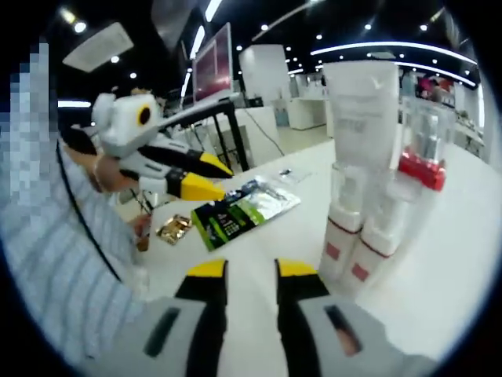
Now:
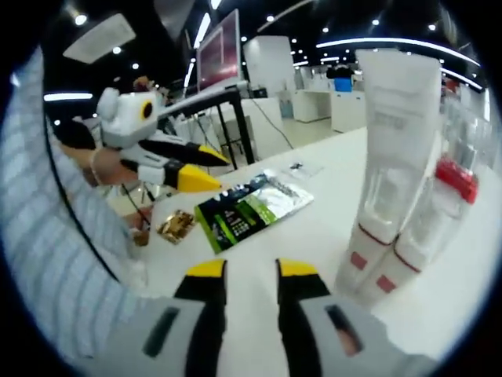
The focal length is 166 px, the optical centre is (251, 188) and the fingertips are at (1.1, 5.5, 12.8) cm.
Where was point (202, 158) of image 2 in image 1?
[203, 168]
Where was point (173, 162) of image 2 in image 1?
[175, 171]
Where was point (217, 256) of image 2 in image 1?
[212, 254]
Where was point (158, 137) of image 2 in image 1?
[160, 142]
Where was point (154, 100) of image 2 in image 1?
[151, 104]
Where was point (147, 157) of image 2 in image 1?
[147, 166]
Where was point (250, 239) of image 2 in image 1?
[240, 238]
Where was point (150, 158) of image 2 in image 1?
[151, 167]
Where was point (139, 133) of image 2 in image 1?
[137, 141]
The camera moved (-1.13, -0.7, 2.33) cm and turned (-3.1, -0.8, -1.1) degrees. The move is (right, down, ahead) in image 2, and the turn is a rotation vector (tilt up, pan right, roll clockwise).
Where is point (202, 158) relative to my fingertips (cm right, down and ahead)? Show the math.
In image 1: (203, 168)
Lens distortion: small
Without the rotation = (203, 168) rotated by (3.1, 0.8, 1.1) degrees = (206, 158)
Disparity in x = 206 - 202 = 4 px, too small to triangulate
Estimated depth ≈ 21.8 cm
Right of the camera ≈ -6.7 cm
Down from the camera ≈ -4.1 cm
From the fingertips = (right, down, depth) - fingertips = (-6.7, -4.1, 21.8) - (1.1, 5.5, 12.8) = (-7.8, -9.6, 9.0) cm
Between the fingers? no
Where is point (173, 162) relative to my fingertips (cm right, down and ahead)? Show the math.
In image 1: (175, 171)
Lens distortion: small
Without the rotation = (175, 171) rotated by (3.1, 0.8, 1.1) degrees = (178, 161)
Disparity in x = 178 - 173 = 5 px, too small to triangulate
Estimated depth ≈ 17.7 cm
Right of the camera ≈ -9.1 cm
Down from the camera ≈ -3.0 cm
From the fingertips = (right, down, depth) - fingertips = (-9.1, -3.0, 17.7) - (1.1, 5.5, 12.8) = (-10.2, -8.5, 4.9) cm
Between the fingers? no
